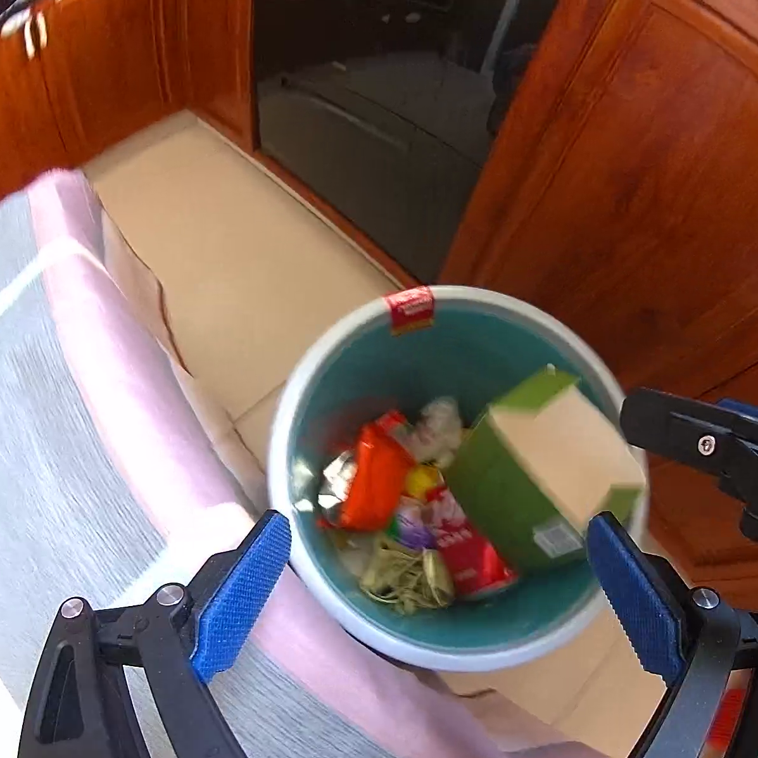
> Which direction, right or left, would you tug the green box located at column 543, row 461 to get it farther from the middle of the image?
right
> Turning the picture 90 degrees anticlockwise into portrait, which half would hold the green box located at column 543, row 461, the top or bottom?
top
